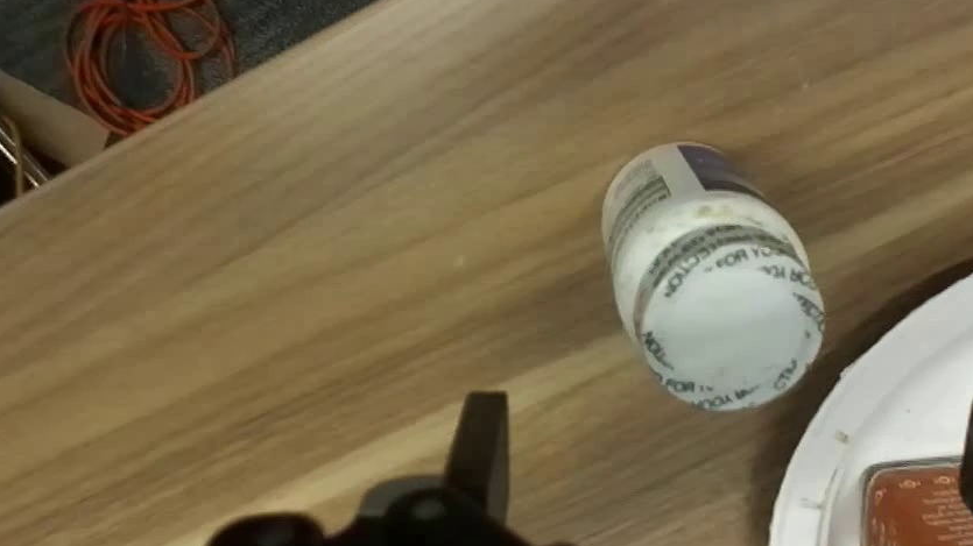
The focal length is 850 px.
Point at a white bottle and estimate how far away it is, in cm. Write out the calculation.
Pixel: (711, 276)
Edges: (618, 306), (801, 243)
Span in pixels = sqrt((801 - 618)^2 + (306 - 243)^2) = 194 px
Physical span ≈ 4.3 cm
Depth = focal length * physical span / span in pixels = 850 * 4.3 / 194 = 18.8 cm
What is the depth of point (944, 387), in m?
0.282
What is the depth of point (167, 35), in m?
1.217
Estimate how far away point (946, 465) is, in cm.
29.1
